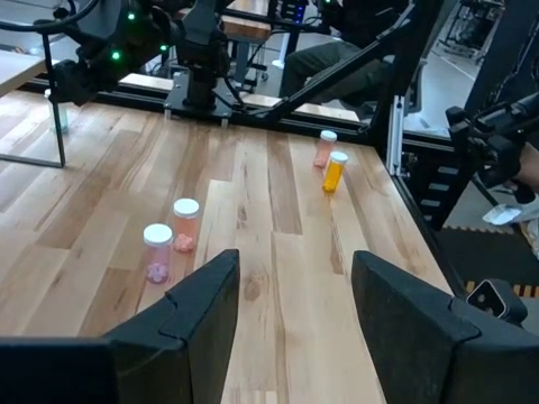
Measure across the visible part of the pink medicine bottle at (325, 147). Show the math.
Actual size ~ 6.4 cm
Edges: (319, 167), (330, 132)
Apparent size = sqrt((330 - 319)**2 + (167 - 132)**2) = 37 px
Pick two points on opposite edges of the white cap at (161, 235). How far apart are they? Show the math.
Actual size ~ 2.6 cm
Edges: (144, 235), (172, 235)
Apparent size = 172 - 144 = 28 px
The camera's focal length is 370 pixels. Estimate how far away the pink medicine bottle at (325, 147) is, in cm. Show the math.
Distance from the camera = focal length * actual size / apparent size = 370 * 6.4 / 37 = 64.0 cm
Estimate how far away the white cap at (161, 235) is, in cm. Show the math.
Distance from the camera = focal length * actual size / apparent size = 370 * 2.6 / 28 = 34.4 cm
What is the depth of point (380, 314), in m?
0.086
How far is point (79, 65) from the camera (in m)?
0.439
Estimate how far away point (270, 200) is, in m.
0.532
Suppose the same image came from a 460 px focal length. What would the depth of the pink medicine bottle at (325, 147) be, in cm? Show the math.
Distance from the camera = focal length * actual size / apparent size = 460 * 6.4 / 37 = 79.6 cm
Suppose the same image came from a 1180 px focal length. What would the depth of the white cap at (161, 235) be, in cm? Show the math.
Distance from the camera = focal length * actual size / apparent size = 1180 * 2.6 / 28 = 109.6 cm
